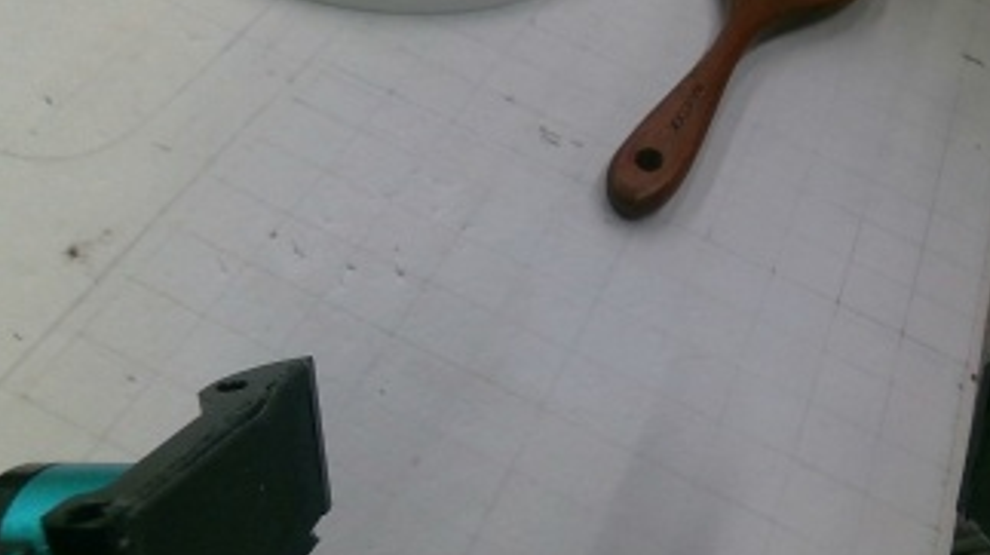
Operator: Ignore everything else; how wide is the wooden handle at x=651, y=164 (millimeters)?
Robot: 19 mm
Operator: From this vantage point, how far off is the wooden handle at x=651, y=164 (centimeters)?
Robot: 22.3 cm
